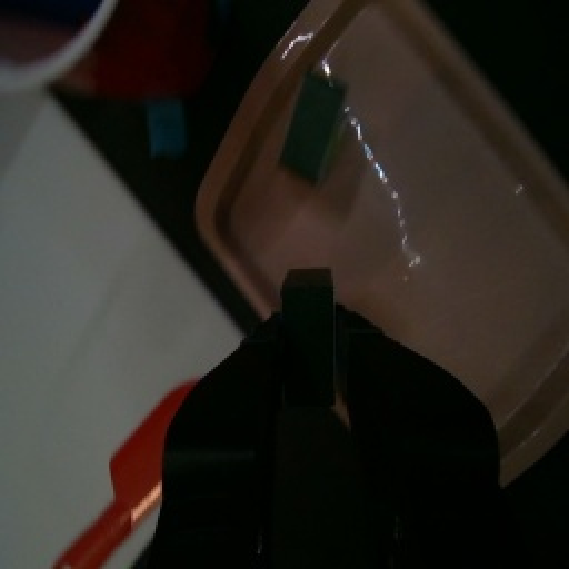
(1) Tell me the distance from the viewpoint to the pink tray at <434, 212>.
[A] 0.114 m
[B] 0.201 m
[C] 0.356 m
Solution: B
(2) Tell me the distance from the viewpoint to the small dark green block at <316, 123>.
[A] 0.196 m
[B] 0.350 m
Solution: A
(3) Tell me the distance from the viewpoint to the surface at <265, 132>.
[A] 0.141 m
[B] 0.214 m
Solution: B
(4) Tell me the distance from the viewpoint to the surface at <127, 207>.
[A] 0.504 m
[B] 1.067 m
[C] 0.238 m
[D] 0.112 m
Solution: C
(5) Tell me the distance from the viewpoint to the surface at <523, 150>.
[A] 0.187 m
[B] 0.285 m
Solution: A
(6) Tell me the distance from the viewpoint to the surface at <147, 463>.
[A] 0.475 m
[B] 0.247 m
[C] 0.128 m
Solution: B
